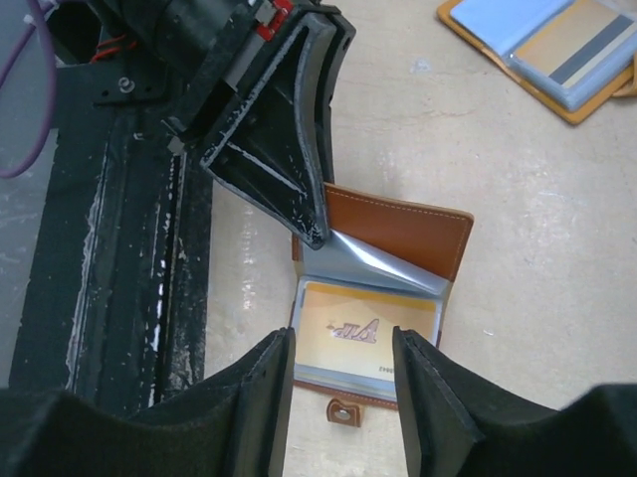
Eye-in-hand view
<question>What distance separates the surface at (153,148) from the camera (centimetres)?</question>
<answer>38.4</answer>
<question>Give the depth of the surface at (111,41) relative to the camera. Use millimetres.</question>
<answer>417</answer>
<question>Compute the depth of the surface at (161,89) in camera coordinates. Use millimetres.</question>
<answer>393</answer>
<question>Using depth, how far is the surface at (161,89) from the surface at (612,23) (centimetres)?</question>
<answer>38.3</answer>
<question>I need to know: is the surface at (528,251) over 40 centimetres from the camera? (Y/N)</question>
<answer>N</answer>
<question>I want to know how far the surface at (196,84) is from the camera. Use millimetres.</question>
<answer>214</answer>
